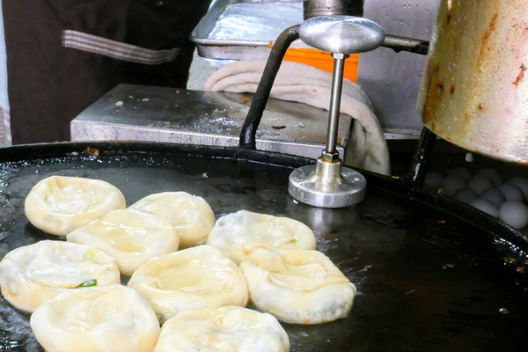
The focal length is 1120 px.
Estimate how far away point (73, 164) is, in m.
1.134
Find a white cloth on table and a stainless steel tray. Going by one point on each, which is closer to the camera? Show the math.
White cloth on table: at (317, 97), depth ≈ 128.5 cm
Stainless steel tray: at (247, 21), depth ≈ 152.1 cm
Compare the depths: 128.5 < 152.1
Answer: white cloth on table
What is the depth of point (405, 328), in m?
0.941
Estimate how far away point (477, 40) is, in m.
0.879
